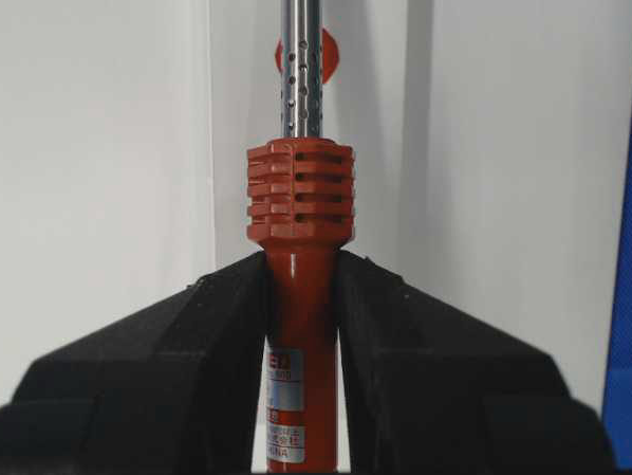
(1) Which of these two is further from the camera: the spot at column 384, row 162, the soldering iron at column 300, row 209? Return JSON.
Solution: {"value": "spot at column 384, row 162"}
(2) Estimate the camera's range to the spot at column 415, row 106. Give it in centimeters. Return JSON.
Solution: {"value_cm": 21.7}
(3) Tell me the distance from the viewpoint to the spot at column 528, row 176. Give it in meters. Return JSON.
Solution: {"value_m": 0.229}
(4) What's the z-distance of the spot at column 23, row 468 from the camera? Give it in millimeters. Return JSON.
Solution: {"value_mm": 65}
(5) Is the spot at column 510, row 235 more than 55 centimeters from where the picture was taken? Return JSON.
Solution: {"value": false}
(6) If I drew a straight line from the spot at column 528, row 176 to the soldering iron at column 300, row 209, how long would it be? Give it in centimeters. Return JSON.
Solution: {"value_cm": 11.0}
